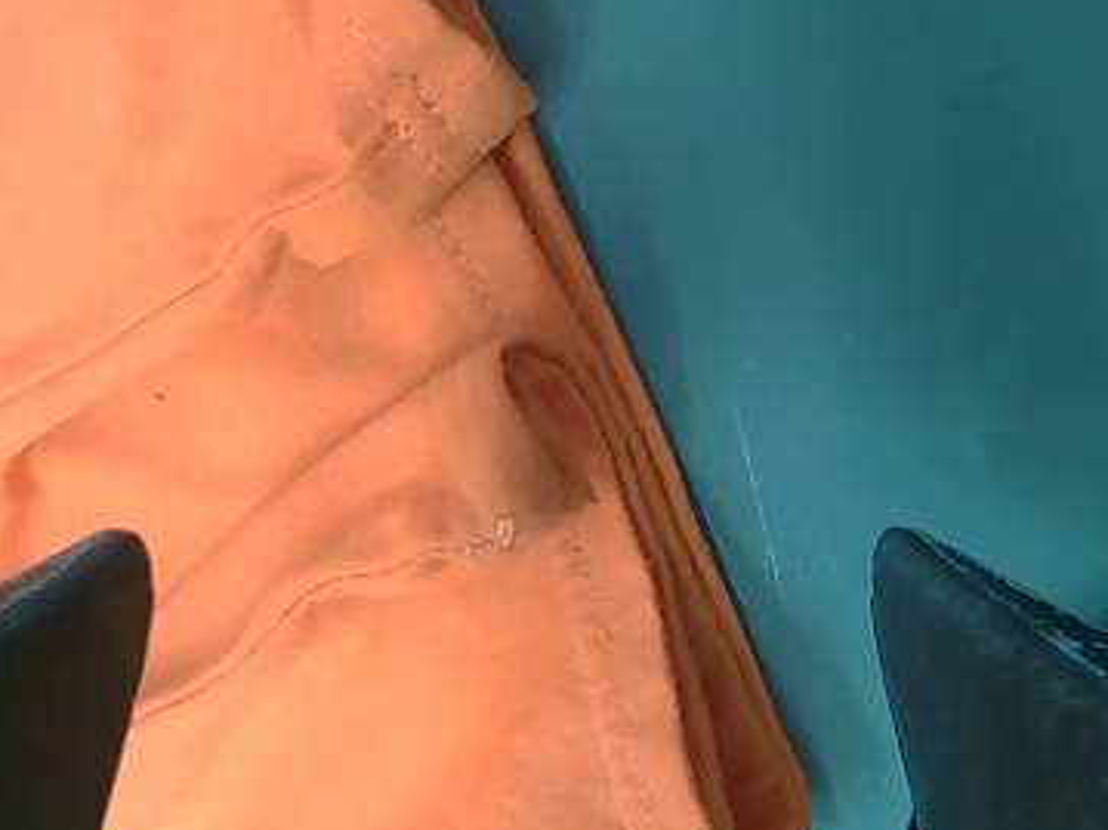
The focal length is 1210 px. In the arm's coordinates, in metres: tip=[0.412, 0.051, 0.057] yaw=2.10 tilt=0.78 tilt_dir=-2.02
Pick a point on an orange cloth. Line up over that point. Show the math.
Orange cloth: at (140, 211)
Spot straight below the gripper: (621, 481)
Gap right in the image ≈ -0.088 m
Gap up in the image ≈ 0.035 m
Image right, in the arm's axes = (cos(yaw), sin(yaw)) = (cos(2.10), sin(2.10)) = (-0.505, 0.863)
Image up, in the arm's axes = (-sin(yaw), cos(yaw)) = (-0.863, -0.505)
Move = gap right × image right + gap up × image up = -0.088 × (-0.505, 0.863) + 0.035 × (-0.863, -0.505) = (0.014, -0.094) m
New position = tip + move = (0.412, 0.051) + (0.014, -0.094) = (0.426, -0.043) m
Length of the move = √(0.014² + (-0.094)²) = 0.095 m
Lined up to begin with (within 0.02 m)? 0.095 ≥ 0.02, so no
